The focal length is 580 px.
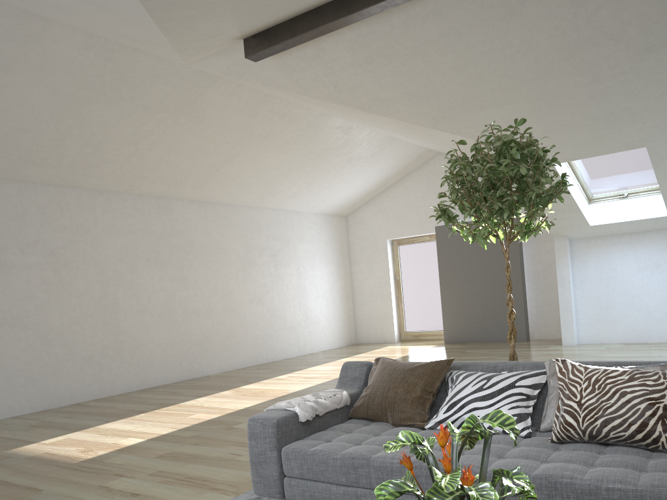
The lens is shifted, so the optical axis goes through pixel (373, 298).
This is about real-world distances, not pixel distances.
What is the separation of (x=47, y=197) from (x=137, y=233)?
1.29m

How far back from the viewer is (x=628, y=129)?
631 cm

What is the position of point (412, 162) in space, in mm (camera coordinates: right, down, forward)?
(755, -2618, 11164)

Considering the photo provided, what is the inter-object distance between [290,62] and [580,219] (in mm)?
4792

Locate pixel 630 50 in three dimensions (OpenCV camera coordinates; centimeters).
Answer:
(233, -224, 522)

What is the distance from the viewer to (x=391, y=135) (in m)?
9.65

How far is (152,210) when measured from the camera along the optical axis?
845cm

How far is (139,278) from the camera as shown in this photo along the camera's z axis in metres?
8.22

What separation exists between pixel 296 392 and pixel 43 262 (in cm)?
353

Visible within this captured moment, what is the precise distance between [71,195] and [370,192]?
5.82m

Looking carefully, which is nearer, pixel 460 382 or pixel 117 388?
pixel 460 382

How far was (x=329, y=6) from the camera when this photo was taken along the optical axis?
16.6ft

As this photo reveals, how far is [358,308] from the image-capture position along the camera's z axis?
41.0 ft

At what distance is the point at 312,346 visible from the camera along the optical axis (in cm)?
1132

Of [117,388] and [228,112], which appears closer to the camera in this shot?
[228,112]

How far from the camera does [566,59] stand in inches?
214

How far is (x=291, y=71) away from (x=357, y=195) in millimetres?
5606

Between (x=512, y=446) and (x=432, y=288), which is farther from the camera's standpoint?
(x=432, y=288)

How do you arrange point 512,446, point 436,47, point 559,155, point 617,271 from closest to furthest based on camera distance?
1. point 512,446
2. point 436,47
3. point 559,155
4. point 617,271

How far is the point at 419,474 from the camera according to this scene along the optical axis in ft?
7.65

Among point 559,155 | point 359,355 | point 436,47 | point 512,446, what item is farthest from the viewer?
point 359,355

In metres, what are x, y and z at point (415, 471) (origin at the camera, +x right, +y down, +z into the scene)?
(0.17, 0.70, 2.34)

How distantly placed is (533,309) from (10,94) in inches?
326
